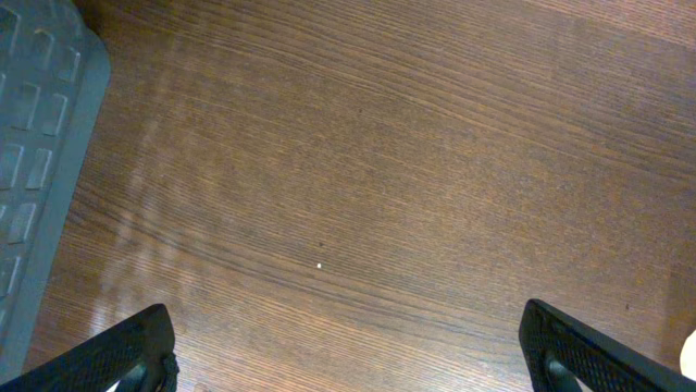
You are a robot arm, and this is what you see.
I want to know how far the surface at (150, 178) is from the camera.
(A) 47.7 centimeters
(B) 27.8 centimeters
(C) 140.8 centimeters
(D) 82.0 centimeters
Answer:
(B)
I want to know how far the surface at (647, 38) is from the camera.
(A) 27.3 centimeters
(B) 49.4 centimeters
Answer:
(A)
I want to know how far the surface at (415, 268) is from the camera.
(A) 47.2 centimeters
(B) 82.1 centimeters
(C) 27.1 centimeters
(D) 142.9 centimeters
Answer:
(C)
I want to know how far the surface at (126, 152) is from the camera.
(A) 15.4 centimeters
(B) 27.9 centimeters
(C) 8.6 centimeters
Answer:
(B)
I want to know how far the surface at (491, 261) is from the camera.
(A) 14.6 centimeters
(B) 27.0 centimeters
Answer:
(B)
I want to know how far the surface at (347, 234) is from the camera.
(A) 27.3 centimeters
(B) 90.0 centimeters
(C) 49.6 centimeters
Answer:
(A)
